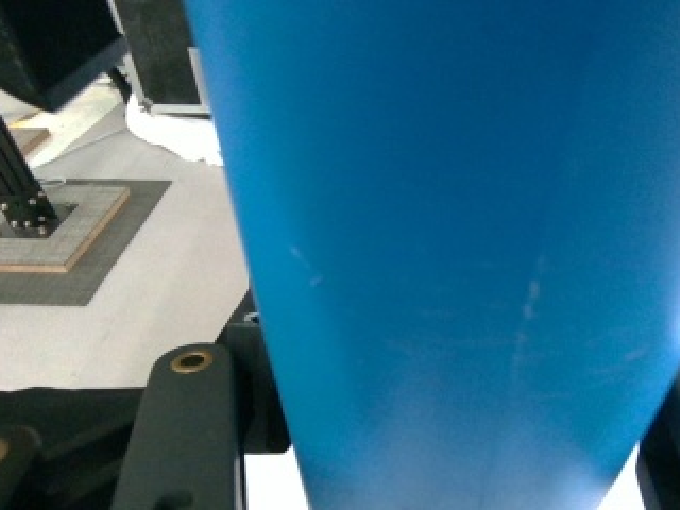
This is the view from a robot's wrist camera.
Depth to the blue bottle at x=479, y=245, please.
40 mm.
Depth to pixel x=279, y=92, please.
36 mm.
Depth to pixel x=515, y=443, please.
56 mm.
